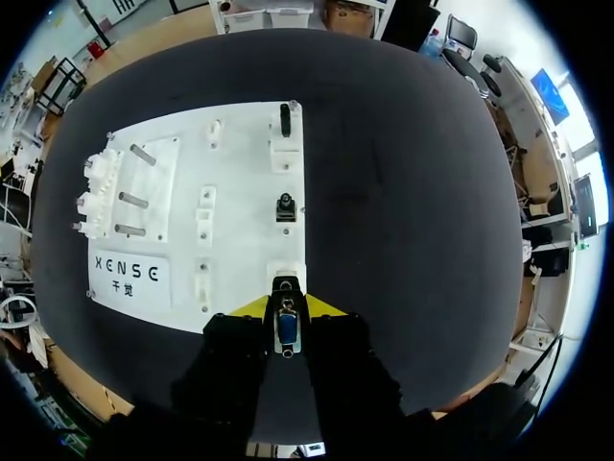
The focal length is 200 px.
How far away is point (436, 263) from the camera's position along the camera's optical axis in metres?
0.20

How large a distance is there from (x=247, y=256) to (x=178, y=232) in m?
0.07

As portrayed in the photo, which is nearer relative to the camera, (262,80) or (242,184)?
(242,184)

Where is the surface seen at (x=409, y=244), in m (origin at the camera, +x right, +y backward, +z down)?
(0.124, -0.197, 0.022)

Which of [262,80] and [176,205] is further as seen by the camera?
[262,80]

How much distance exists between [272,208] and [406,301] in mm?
173

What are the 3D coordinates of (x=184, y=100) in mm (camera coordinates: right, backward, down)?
(-153, -211, -171)

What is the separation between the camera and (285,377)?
17.1 centimetres

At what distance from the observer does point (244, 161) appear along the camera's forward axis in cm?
19.2

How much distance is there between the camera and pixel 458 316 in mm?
187

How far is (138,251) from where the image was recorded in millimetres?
173

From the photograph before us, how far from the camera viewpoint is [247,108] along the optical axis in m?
0.20

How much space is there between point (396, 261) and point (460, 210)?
0.421ft

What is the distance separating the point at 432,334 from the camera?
18.3 cm

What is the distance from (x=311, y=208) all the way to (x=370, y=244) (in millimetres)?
70

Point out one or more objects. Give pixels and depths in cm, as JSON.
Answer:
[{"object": "multi-pin plug", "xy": [286, 331], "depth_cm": 9.6}]

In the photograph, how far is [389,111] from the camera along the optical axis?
0.723 feet

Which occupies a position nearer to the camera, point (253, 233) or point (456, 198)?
point (253, 233)
